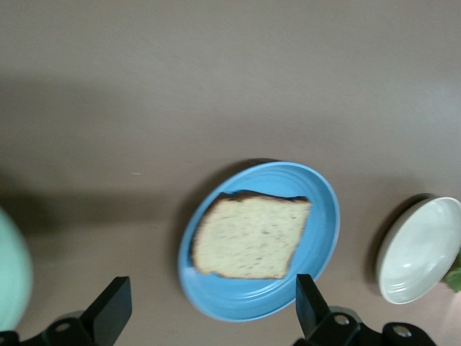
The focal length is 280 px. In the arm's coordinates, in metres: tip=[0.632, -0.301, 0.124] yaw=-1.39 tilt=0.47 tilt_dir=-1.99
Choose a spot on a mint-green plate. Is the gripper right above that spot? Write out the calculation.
Mint-green plate: at (15, 257)
Going straight down, the gripper lands at: (170, 198)
Gap right in the image ≈ -0.129 m
Gap up in the image ≈ -0.016 m
Image right, in the arm's axes = (cos(yaw), sin(yaw)) = (cos(-1.39), sin(-1.39)) = (0.180, -0.984)
Image up, in the arm's axes = (-sin(yaw), cos(yaw)) = (0.984, 0.180)
Move = gap right × image right + gap up × image up = -0.129 × (0.180, -0.984) + (-0.016) × (0.984, 0.180) = (-0.039, 0.124) m
New position = tip + move = (0.632, -0.301) + (-0.039, 0.124) = (0.593, -0.177) m
Distance to move = √((-0.039)² + 0.124²) = 0.130 m
Lined up (within 0.02 m)? 0.130 ≥ 0.02, so no
